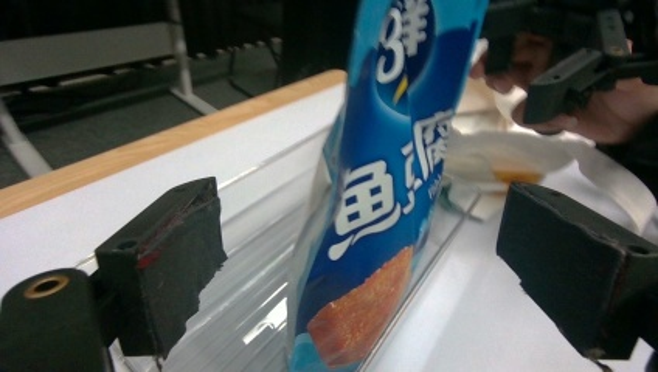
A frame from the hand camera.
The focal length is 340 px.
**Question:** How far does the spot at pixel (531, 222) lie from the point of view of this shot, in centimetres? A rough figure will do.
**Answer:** 8 cm

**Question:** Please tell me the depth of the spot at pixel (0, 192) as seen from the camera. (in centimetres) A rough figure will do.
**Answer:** 35 cm

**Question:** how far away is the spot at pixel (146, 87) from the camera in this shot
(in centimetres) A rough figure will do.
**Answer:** 186 cm

